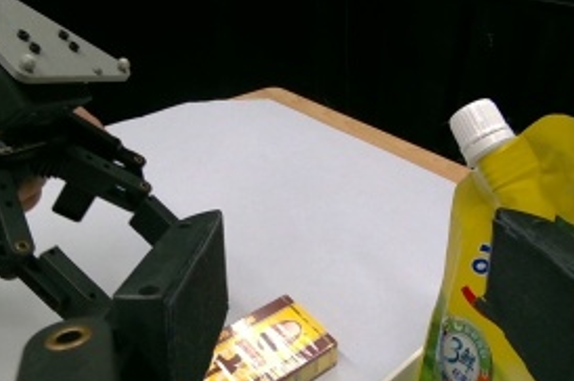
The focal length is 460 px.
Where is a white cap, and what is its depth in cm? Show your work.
Position in the image: (480, 128)
Edge pixels: (463, 107), (492, 150)
Apparent span = √((492 - 463)² + (150 - 107)²) = 52 px
Physical span ≈ 2.2 cm
Distance from the camera = focal length · physical span / apparent span = 460 · 2.2 / 52 = 19.5 cm
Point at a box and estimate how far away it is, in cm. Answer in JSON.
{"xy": [277, 346], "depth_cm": 30.1}
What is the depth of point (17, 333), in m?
0.335
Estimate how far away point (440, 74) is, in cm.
163.7
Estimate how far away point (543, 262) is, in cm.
8.0
